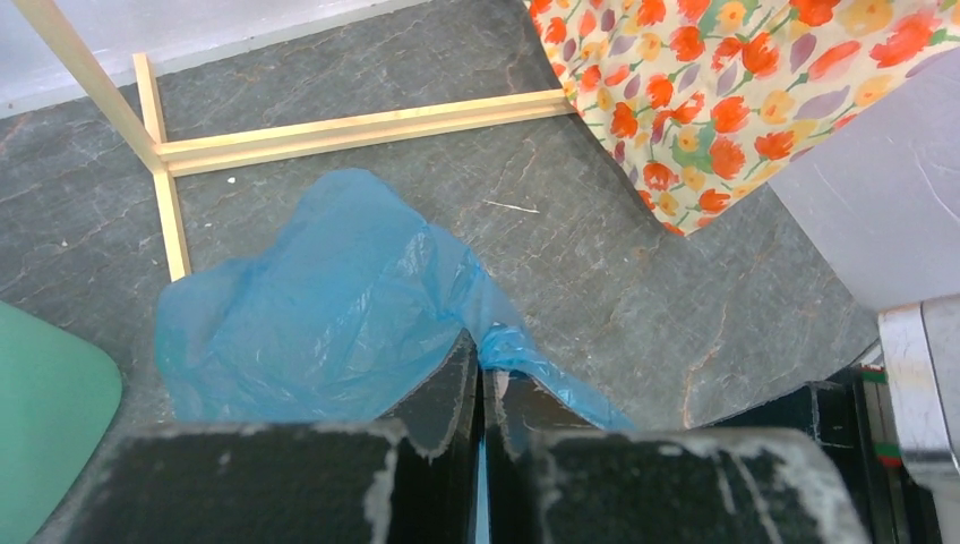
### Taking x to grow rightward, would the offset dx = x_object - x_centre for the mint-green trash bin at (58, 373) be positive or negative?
negative

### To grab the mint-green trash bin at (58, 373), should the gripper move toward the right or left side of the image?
left

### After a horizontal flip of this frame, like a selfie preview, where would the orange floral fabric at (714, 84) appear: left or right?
left

